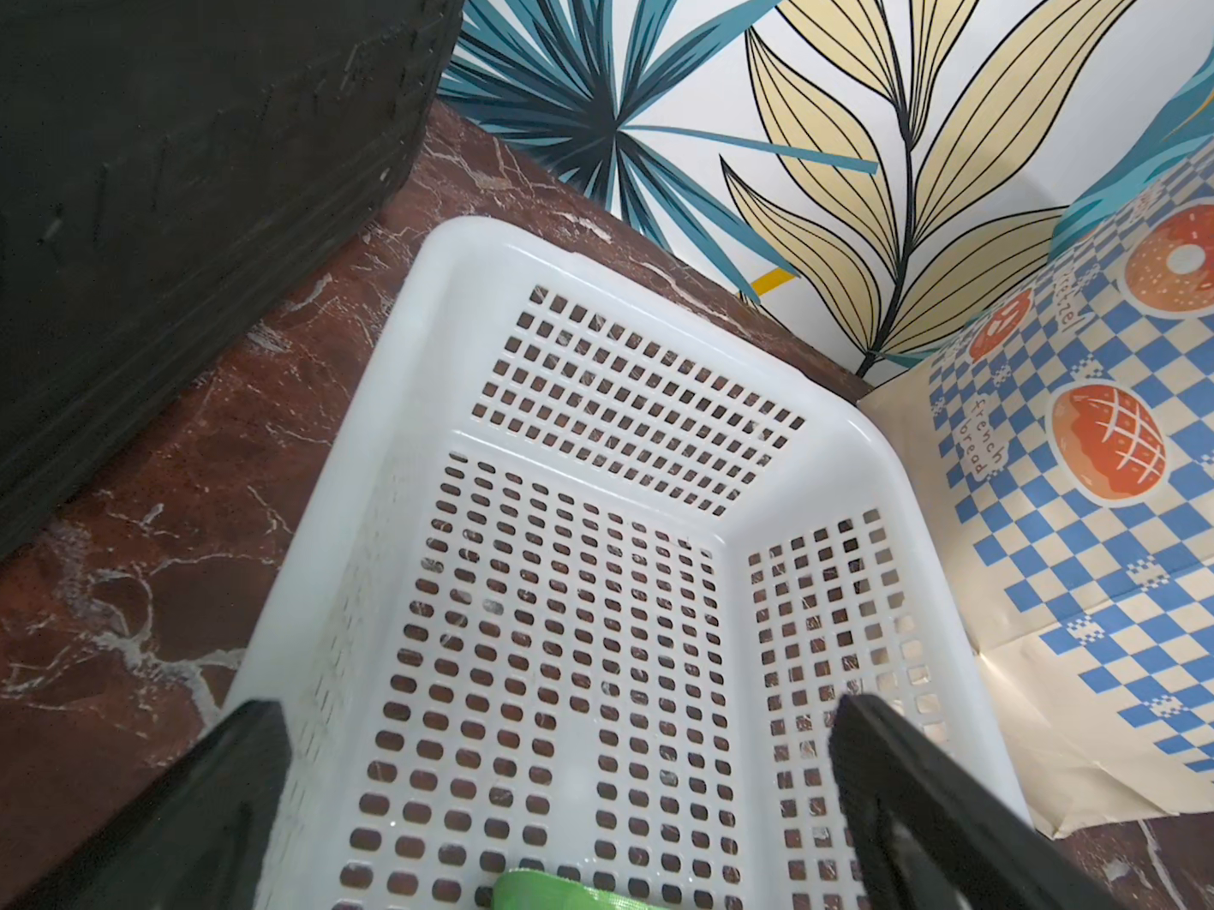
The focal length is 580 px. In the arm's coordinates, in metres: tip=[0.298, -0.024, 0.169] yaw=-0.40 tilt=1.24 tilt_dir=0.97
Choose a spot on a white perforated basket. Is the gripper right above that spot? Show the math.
White perforated basket: at (359, 461)
Going straight down, the gripper lands at: (334, 825)
Error right in the picture: about -0.034 m (measured parallel to the ground, though from here the point appears right of the landing spot)
Error up in the picture: about 0.068 m
Picture right, in the arm's axes = (cos(yaw), sin(yaw)) = (cos(-0.40), sin(-0.40)) = (0.921, -0.389)
Picture up, in the arm's axes = (-sin(yaw), cos(yaw)) = (0.389, 0.921)
Move = error right * picture right + error up * picture up = -0.034 * (0.921, -0.389) + 0.068 * (0.389, 0.921) = (-0.005, 0.076) m
New position = tip + move = (0.298, -0.024) + (-0.005, 0.076) = (0.293, 0.052) m
Length of the move = sqrt((-0.005)^2 + 0.076^2) = 0.076 m
Lined up (within 0.02 m)? 0.076 >= 0.02, so no
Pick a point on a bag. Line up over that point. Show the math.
Bag: at (1160, 523)
Going straight down, the gripper lands at: (334, 825)
Error right in the picture: about 0.286 m
Error up in the picture: about 0.100 m
Picture right, in the arm's axes = (cos(yaw), sin(yaw)) = (cos(-0.40), sin(-0.40)) = (0.921, -0.389)
Picture up, in the arm's axes = (-sin(yaw), cos(yaw)) = (0.389, 0.921)
Move = error right * picture right + error up * picture up = 0.286 * (0.921, -0.389) + 0.100 * (0.389, 0.921) = (0.302, -0.019) m
New position = tip + move = (0.298, -0.024) + (0.302, -0.019) = (0.600, -0.043) m
Length of the move = sqrt(0.302^2 + (-0.019)^2) = 0.303 m
Already lined up (within 0.02 m)? 0.303 >= 0.02, so no
